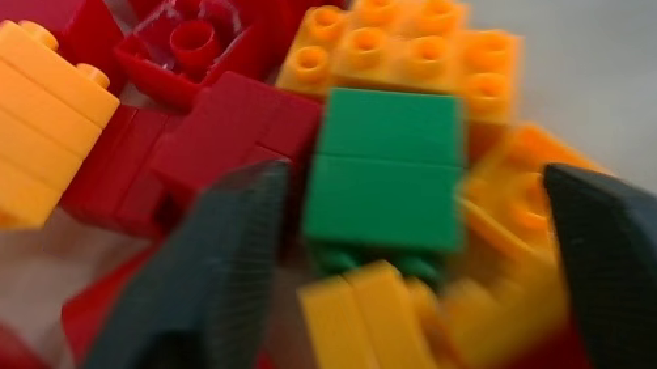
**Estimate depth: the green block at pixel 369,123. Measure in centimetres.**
The camera is 12.3 cm from the green block at pixel 369,123.

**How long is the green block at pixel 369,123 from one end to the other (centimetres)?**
3.3 cm or so.

